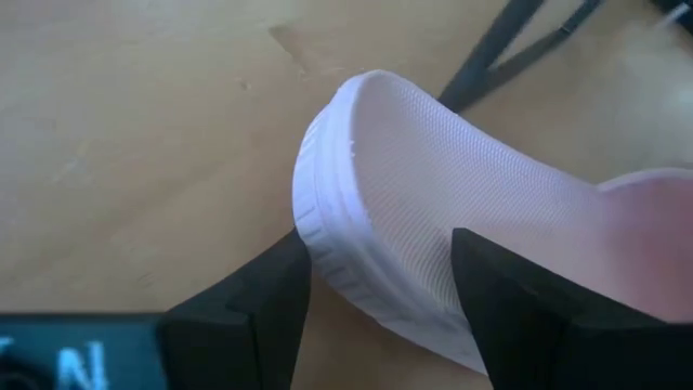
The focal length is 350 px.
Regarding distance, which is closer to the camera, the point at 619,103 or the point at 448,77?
the point at 448,77

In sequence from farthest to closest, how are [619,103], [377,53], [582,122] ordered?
[619,103] → [582,122] → [377,53]

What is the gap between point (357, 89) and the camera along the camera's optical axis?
0.379 feet

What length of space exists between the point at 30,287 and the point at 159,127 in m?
0.058

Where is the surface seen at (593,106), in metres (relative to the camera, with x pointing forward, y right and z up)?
(0.248, 0.176, 0.061)

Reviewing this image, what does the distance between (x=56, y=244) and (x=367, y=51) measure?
0.151 metres

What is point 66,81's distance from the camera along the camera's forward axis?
11.5 cm

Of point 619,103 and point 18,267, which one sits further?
point 619,103

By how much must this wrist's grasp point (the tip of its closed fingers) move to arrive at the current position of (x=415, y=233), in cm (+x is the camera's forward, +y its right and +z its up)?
(0.2, 1.1, 0.6)

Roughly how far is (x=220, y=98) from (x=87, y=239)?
0.066m

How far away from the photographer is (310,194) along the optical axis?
102 mm

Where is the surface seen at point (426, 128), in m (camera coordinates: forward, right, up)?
(0.137, 0.031, 0.025)

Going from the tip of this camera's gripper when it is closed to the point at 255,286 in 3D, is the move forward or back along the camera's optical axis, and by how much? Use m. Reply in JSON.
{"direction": "back", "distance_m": 0.041}

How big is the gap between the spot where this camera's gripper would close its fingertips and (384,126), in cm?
4.3

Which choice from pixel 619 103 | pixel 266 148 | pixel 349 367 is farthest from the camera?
pixel 619 103

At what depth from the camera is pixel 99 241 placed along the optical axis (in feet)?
0.321

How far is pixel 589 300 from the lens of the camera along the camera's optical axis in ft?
0.220

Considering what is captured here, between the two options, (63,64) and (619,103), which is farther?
(619,103)

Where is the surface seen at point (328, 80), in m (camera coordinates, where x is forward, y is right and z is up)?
(0.160, -0.008, 0.051)

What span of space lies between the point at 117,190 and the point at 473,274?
0.105 meters

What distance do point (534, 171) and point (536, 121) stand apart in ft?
0.208

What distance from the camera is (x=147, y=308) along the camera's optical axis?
0.095m

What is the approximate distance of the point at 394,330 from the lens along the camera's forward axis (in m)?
0.112

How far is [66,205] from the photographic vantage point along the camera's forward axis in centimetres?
9.9

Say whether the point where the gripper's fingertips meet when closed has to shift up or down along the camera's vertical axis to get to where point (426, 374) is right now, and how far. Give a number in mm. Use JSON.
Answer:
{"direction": "down", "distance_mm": 41}

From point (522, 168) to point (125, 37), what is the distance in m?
0.172

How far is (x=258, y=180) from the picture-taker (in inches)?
4.89
